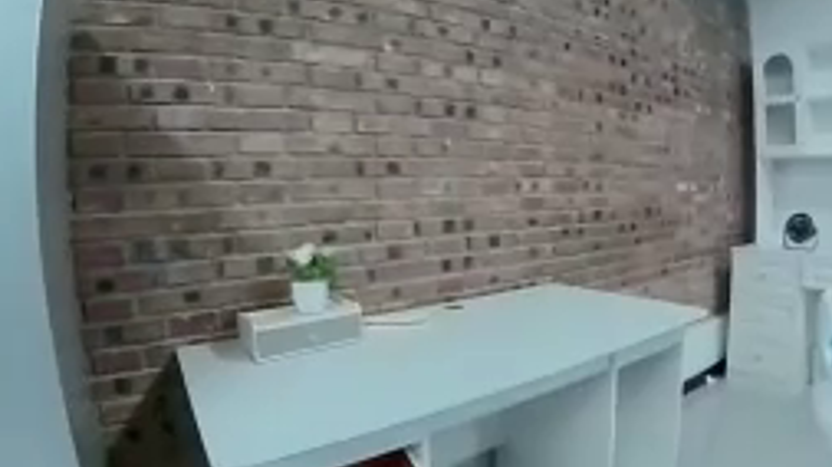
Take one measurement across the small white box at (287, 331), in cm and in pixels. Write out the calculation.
Real span ≈ 24.5 cm
Opposite edges: (243, 338), (360, 322)
Span in pixels = sqrt((360 - 243)^2 + (338 - 322)^2) = 118 px
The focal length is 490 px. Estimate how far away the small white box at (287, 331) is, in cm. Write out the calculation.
Depth = focal length * real span / span in pixels = 490 * 24.5 / 118 = 101.7 cm
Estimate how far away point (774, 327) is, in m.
2.271
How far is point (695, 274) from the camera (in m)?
2.416
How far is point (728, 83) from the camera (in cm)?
260.4
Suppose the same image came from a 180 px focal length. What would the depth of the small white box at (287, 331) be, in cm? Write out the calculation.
Depth = focal length * real span / span in pixels = 180 * 24.5 / 118 = 37.4 cm
